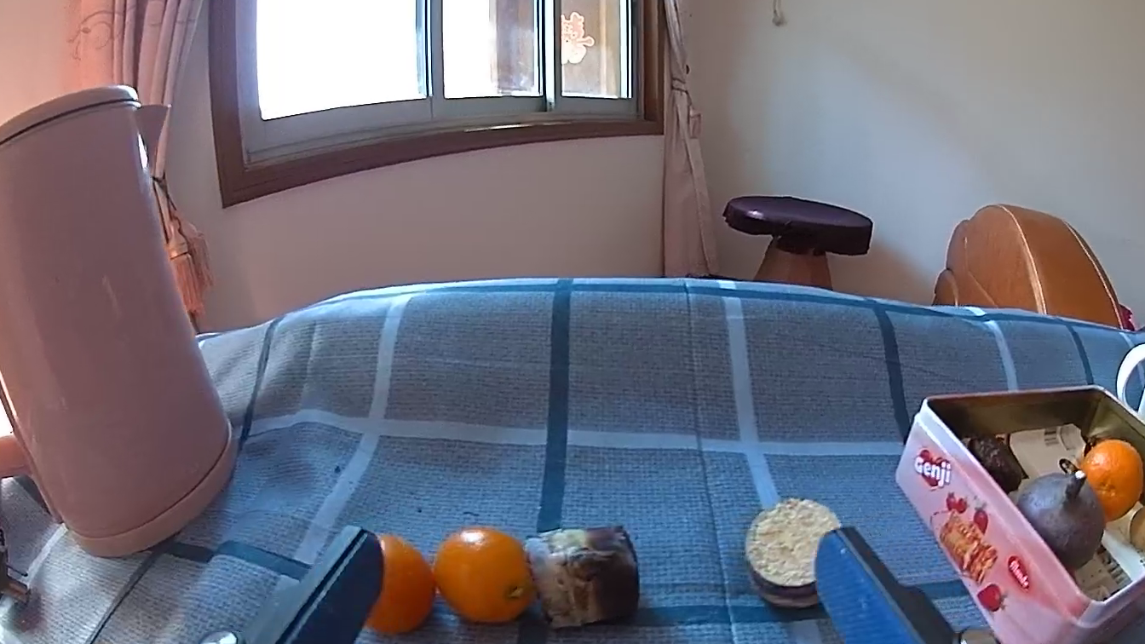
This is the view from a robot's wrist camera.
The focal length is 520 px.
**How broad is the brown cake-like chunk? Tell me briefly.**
The brown cake-like chunk is approximately 0.036 metres in width.

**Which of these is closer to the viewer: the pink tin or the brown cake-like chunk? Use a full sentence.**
Looking at the pink tin and the brown cake-like chunk, the camera sits closer to the brown cake-like chunk.

